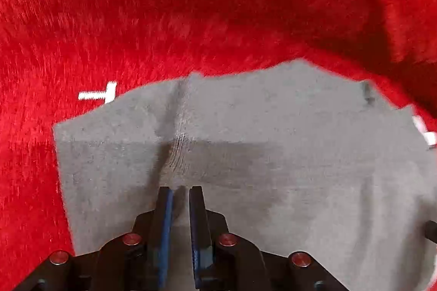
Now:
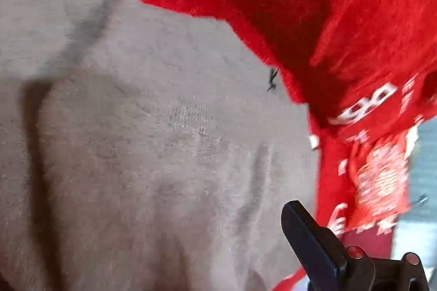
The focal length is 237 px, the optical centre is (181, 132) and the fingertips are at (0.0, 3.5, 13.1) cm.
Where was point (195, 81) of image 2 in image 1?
[284, 132]
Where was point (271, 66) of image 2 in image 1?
[362, 81]
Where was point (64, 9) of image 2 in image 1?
[146, 109]
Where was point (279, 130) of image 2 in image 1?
[384, 150]
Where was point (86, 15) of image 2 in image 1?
[166, 108]
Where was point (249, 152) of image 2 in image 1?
[353, 188]
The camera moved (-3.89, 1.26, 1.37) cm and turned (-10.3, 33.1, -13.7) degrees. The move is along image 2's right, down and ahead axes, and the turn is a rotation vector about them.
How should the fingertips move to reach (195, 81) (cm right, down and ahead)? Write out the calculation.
Same point in image 1: (284, 132)
Lens distortion: too large to triangulate
Estimated depth ≈ 19.4 cm
Right of the camera = (x − centre x) × depth ÷ focal length = (195 − 181) × 19.4 ÷ 237 = 1.1 cm
Down from the camera = (y − centre y) × depth ÷ focal length = (81 − 132) × 19.4 ÷ 237 = -4.2 cm
From the fingertips = (right, down, depth) − fingertips = (1.1, -4.2, 19.4) − (0.0, 3.5, 13.1) = (1.1, -7.7, 6.3) cm
Is that point where the fingertips would close? no
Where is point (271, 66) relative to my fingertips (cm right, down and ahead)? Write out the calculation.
Same point in image 1: (362, 81)
Lens distortion: too large to triangulate
Estimated depth ≈ 29.9 cm
Right of the camera ≈ 12.3 cm
Down from the camera ≈ -9.0 cm
From the fingertips = (right, down, depth) − fingertips = (12.3, -9.0, 29.9) − (0.0, 3.5, 13.1) = (12.3, -12.5, 16.8) cm
Is that point where the fingertips would close? no
